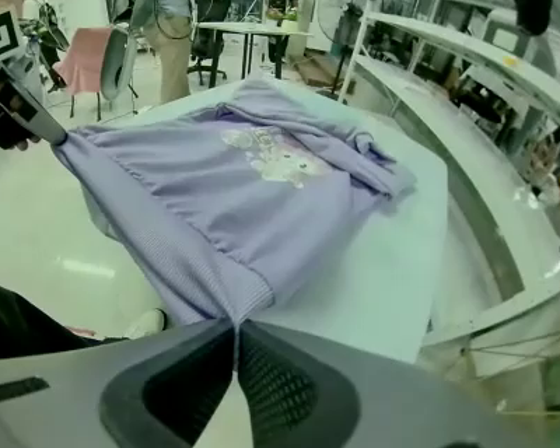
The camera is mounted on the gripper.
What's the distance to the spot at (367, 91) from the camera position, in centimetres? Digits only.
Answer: 235.8
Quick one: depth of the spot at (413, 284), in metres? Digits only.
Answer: 0.254
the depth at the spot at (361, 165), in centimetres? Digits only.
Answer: 34.1
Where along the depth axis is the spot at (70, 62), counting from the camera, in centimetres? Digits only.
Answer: 94.1
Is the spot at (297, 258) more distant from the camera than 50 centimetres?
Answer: no
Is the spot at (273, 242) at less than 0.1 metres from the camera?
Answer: no
